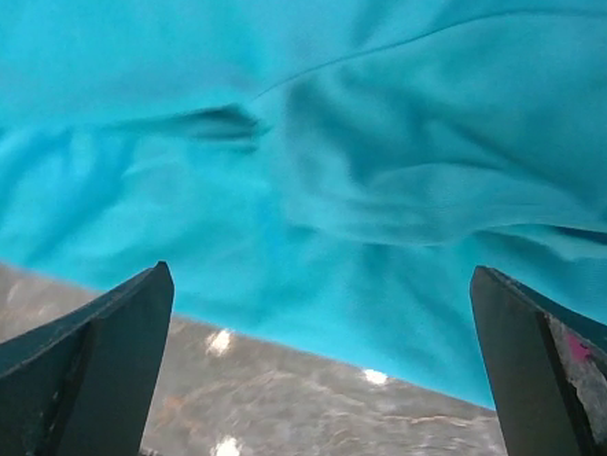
[INFO] the point at 416,372 z distance from camera: 23 centimeters
[INFO] d(the point at 416,372, the point at 65,392): 17 centimeters
[INFO] the point at 65,392 depth: 9 centimeters
[INFO] excess range of the point at 295,202 relative to the point at 116,401: 11 centimeters
[INFO] the point at 479,95 range from camera: 20 centimeters
